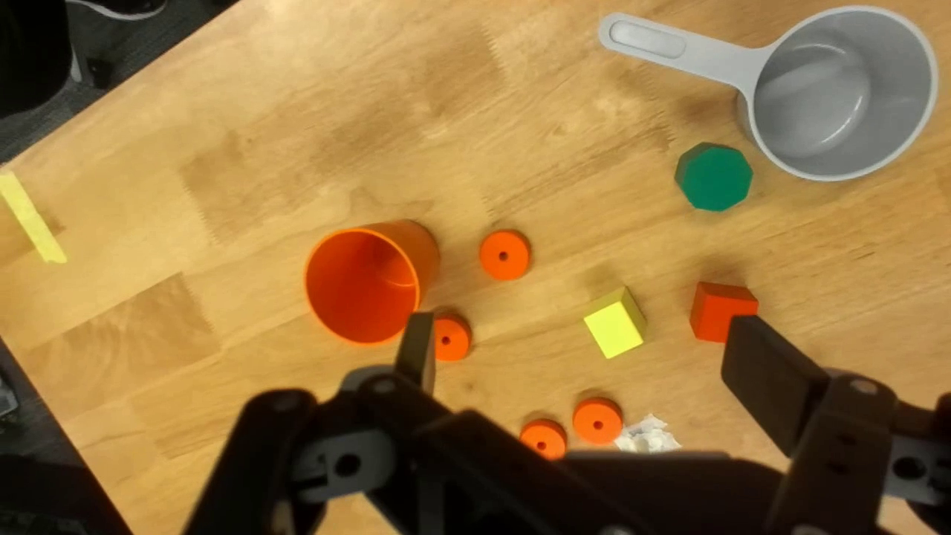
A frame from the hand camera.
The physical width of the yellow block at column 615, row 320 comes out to 4cm.
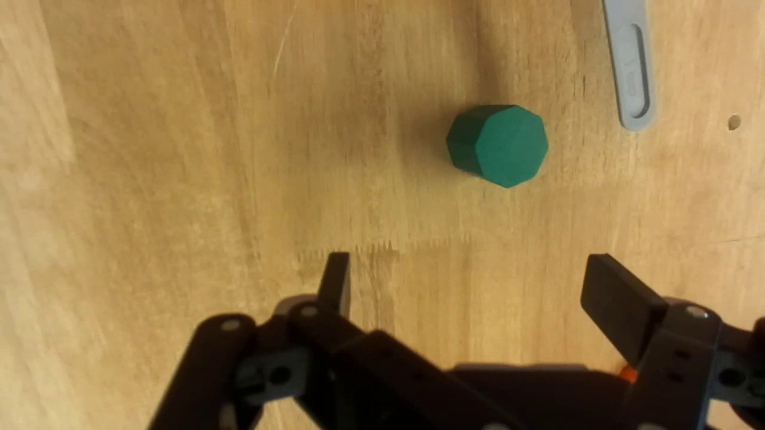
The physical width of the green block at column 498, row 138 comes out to 5cm.
